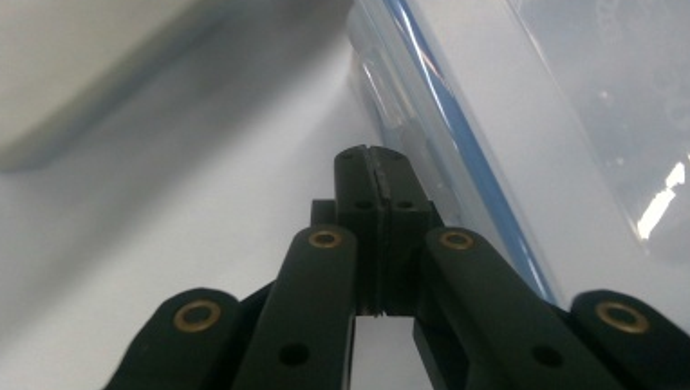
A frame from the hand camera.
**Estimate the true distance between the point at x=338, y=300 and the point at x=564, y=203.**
0.132 meters

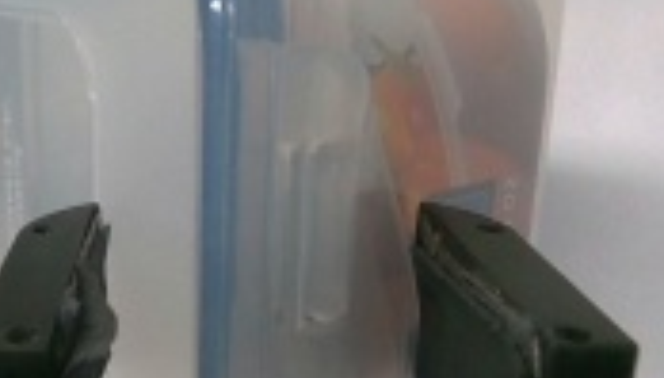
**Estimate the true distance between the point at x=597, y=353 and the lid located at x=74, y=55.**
0.070 meters

